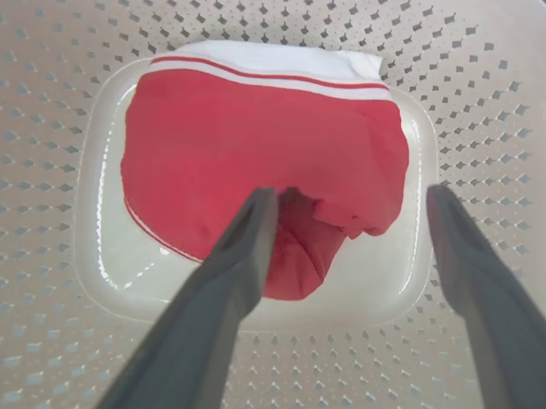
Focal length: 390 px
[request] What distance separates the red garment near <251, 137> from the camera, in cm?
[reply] 23.1 cm
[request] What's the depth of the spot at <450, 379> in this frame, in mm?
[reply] 203 mm
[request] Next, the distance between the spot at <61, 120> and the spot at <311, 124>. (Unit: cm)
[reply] 15.3 cm
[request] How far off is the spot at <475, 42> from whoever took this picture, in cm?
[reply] 20.0 cm
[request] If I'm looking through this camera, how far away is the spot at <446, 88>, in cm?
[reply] 24.7 cm
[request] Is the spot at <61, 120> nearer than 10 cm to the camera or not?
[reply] no
